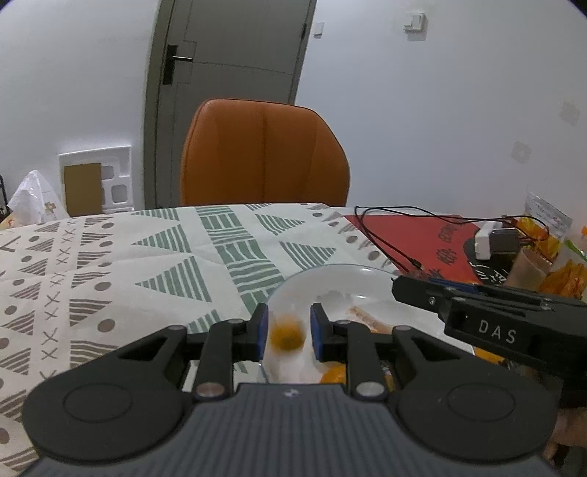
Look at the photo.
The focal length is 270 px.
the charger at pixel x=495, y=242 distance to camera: 0.442 meters
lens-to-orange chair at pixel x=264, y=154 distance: 0.693 meters
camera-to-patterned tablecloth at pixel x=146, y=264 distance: 0.275 meters
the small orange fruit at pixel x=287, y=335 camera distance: 0.137 meters
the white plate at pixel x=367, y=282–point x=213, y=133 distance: 0.481 meters
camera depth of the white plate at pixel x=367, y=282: 0.282 meters
